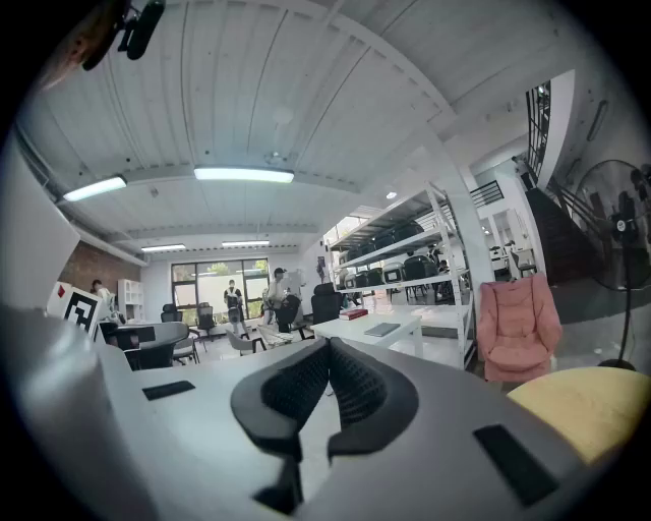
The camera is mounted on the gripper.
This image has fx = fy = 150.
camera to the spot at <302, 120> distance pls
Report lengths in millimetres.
Roughly 1427 millimetres from the viewpoint.

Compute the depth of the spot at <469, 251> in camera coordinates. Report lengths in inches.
It's 53.5 inches away.

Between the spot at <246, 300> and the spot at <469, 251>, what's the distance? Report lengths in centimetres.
About 633.6 centimetres, straight-line.

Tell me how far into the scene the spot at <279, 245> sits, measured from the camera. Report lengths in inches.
About 235.6 inches from the camera.

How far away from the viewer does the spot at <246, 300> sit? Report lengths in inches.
Looks like 211.3 inches.

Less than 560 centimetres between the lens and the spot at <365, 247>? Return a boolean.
true

